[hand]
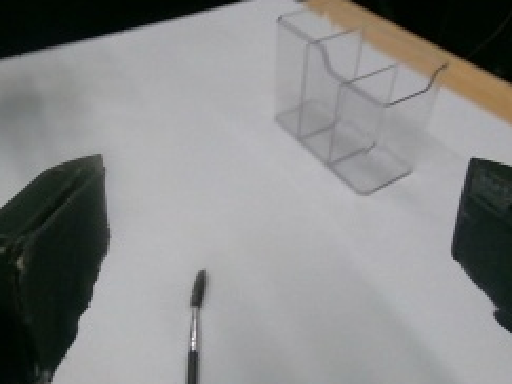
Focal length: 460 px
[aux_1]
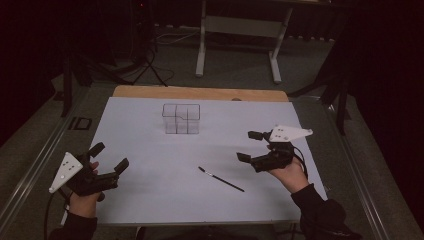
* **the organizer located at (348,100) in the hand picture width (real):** 5.0 inches.
